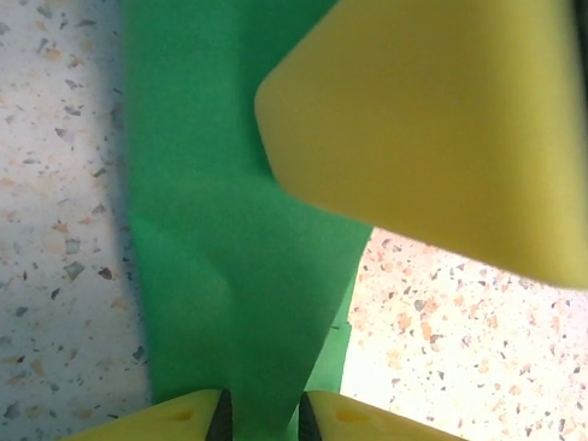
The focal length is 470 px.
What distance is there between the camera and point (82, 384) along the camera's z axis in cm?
8.2

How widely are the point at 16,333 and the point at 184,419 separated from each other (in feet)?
0.111

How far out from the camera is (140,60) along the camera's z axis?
0.252 feet

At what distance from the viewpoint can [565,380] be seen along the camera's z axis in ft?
0.439

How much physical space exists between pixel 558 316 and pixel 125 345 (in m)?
0.116

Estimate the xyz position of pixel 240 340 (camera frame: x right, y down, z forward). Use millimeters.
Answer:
(-10, 22, 85)

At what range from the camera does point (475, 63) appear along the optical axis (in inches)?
1.47

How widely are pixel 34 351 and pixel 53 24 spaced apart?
5.9cm

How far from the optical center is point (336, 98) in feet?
0.164

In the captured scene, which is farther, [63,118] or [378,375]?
[378,375]

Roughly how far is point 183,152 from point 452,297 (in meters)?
0.077

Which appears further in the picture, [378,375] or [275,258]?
[378,375]

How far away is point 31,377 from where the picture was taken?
0.078m

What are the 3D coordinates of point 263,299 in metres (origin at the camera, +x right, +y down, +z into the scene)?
(-0.006, 0.014, 0.083)

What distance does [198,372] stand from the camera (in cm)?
8.5

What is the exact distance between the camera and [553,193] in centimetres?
3.8

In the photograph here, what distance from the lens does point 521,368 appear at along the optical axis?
12.7 centimetres

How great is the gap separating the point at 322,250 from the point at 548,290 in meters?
0.084

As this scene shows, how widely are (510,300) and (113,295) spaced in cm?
10.0

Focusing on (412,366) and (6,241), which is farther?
(412,366)

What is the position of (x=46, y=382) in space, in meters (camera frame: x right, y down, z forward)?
(-0.044, 0.029, 0.079)
